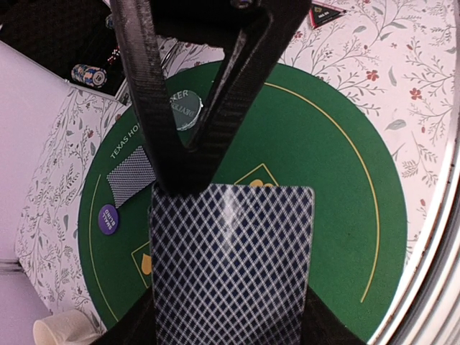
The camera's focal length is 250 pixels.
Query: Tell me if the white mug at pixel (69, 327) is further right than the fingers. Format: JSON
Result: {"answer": false}
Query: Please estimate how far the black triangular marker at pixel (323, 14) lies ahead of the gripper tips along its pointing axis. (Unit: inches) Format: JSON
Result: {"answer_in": 12.2}
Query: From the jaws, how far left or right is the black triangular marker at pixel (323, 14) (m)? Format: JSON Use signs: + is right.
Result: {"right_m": 0.143}
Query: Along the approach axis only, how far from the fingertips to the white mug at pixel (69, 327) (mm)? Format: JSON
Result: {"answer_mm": 80}
